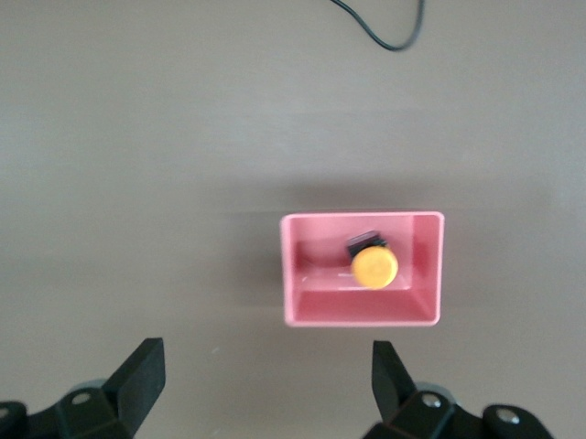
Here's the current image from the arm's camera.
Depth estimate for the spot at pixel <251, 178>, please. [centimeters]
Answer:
That's 39.0 centimeters.
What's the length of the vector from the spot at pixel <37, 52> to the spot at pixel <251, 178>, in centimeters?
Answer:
Close to 26.7 centimeters.
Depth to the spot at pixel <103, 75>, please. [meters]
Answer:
Around 0.380 meters.
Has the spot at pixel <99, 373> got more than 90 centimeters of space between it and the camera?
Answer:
no
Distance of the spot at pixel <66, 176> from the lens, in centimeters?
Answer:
Maybe 40.1 centimeters.
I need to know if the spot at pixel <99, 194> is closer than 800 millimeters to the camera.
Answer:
yes
